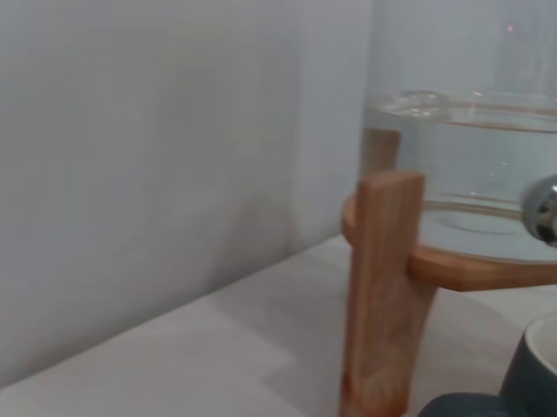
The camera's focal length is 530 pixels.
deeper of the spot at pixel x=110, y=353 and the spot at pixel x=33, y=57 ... The spot at pixel x=110, y=353.
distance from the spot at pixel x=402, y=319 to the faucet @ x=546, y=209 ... 8.5 cm.
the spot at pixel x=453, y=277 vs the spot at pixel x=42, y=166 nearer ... The spot at pixel x=453, y=277.
